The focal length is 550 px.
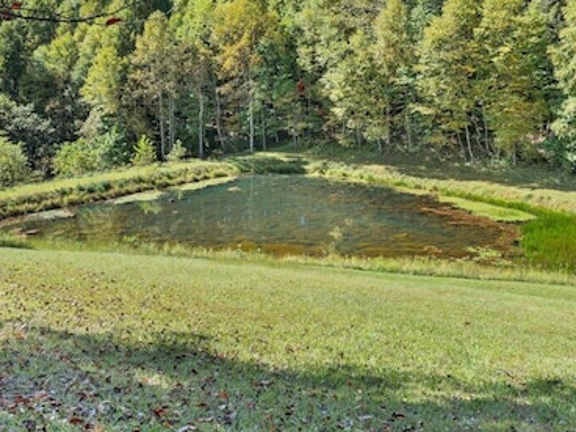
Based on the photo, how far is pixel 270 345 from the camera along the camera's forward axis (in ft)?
26.3

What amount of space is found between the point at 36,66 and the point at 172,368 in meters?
58.4

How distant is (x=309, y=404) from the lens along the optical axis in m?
5.76

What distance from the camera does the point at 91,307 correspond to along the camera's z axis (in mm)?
9361

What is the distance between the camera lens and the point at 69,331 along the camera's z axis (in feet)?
25.5

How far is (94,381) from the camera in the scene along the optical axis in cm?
583

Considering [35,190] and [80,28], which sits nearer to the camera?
[35,190]

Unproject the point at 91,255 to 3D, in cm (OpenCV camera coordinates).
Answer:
(-589, 117, 1654)

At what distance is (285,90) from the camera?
51418mm

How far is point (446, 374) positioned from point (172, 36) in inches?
1989

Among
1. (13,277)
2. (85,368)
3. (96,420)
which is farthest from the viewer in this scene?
(13,277)

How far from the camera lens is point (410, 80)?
41.7m

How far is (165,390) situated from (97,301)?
4.64m

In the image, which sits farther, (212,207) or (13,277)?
(212,207)

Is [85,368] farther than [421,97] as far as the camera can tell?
No

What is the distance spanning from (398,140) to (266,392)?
144 ft

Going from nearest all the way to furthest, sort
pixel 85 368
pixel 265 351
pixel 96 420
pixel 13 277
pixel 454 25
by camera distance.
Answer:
1. pixel 96 420
2. pixel 85 368
3. pixel 265 351
4. pixel 13 277
5. pixel 454 25

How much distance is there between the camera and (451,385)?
6746mm

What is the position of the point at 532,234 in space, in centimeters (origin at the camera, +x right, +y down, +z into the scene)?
(1068, 75, 2381)

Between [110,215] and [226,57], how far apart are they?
26659mm

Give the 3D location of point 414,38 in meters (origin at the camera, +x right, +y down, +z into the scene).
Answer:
(10.38, -14.64, 43.75)

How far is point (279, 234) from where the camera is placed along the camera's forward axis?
25258mm

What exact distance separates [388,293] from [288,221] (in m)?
15.2
